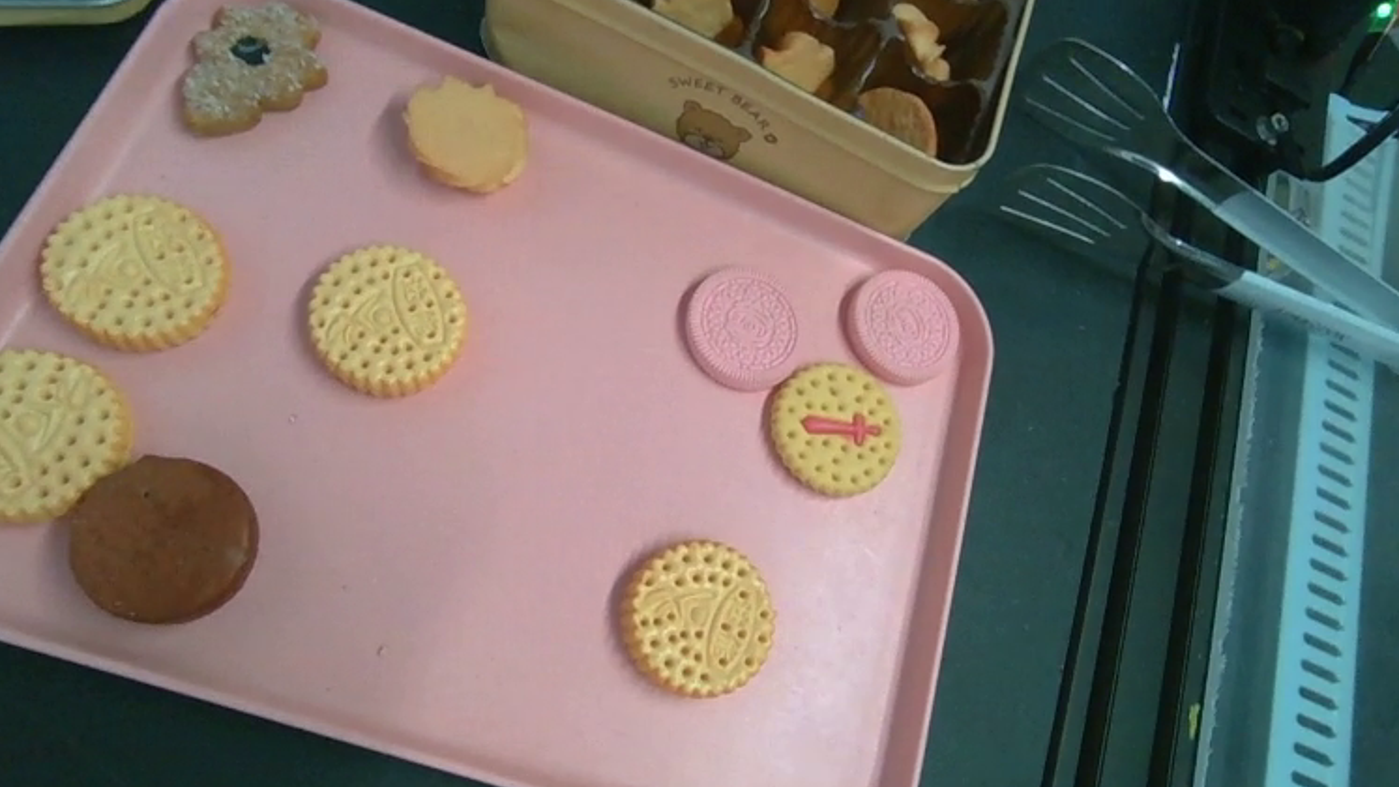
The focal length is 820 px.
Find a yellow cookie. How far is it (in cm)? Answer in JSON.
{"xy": [23, 430], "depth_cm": 21.5}
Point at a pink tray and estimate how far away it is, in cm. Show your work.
Position in the image: (463, 504)
Opposite edges: (357, 742), (547, 89)
Size in the image = √((547 - 357)² + (742 - 89)²) = 680 px
Real size ≈ 22.1 cm
Distance = focal length × real size / size in the image = 820 × 22.1 / 680 = 26.6 cm
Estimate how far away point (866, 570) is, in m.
0.281
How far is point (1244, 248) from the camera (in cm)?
37.6
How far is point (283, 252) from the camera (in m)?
0.256
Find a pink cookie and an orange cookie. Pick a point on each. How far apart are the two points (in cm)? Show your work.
Pink cookie: pixel (738, 325), depth ≈ 28.7 cm
Orange cookie: pixel (463, 120), depth ≈ 26.9 cm
Difference in the image plane ≈ 11.3 cm
Depth difference = 28.7 - 26.9 = 1.8 cm
Distance = √(difference in the image plane² + depth difference²) = √(11.3² + 1.8²) = 11.4 cm
